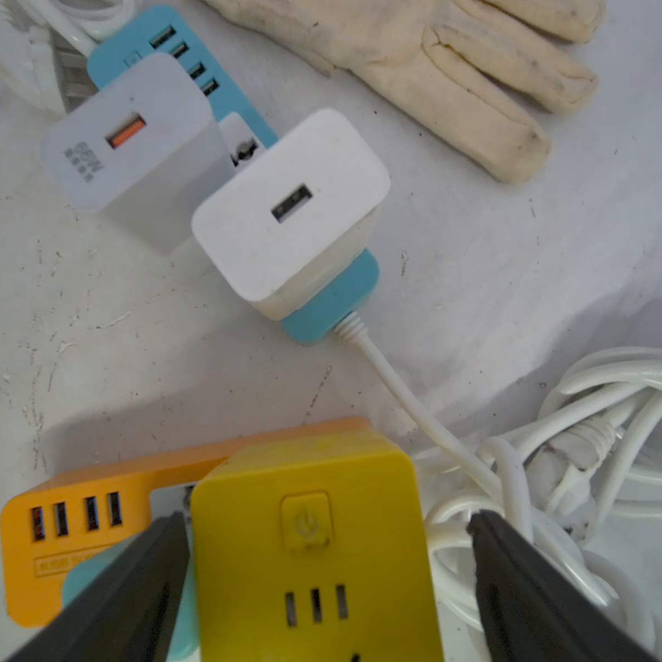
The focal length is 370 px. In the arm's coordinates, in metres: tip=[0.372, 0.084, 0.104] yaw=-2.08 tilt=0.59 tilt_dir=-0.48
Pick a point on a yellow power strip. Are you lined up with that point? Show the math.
Yellow power strip: pixel (77, 513)
Where the gripper would land: (325, 535)
Error right in the picture ≈ -0.103 m
Error up in the picture ≈ -0.015 m, after correcting for the viewing angle (in raw pixels, the point is above the landing spot)
Picture right, in the arm's axes = (cos(yaw), sin(yaw)) = (cos(-2.08), sin(-2.08)) = (-0.487, -0.873)
Picture up, in the arm's axes = (-sin(yaw), cos(yaw)) = (0.873, -0.487)
Move = error right · picture right + error up · picture up = -0.103 · (-0.487, -0.873) + (-0.015) · (0.873, -0.487) = (0.037, 0.097) m
Target = tip + move = (0.372, 0.084) + (0.037, 0.097) = (0.409, 0.181) m
Length of the move = √(0.037² + 0.097²) = 0.104 m
Lined up (within 0.02 m)? 0.104 ≥ 0.02, so no
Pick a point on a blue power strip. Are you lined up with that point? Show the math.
Blue power strip: pixel (158, 33)
Where the gripper would land: (325, 535)
Error right in the picture ≈ -0.078 m
Error up in the picture ≈ 0.182 m
Picture right, in the arm's axes = (cos(yaw), sin(yaw)) = (cos(-2.08), sin(-2.08)) = (-0.487, -0.873)
Picture up, in the arm's axes = (-sin(yaw), cos(yaw)) = (0.873, -0.487)
Move = error right · picture right + error up · picture up = -0.078 · (-0.487, -0.873) + 0.182 · (0.873, -0.487) = (0.197, -0.021) m
Target = tip + move = (0.372, 0.084) + (0.197, -0.021) = (0.569, 0.063) m
Length of the move = √(0.197² + (-0.021)²) = 0.198 m
Lined up (within 0.02 m)? 0.198 ≥ 0.02, so no
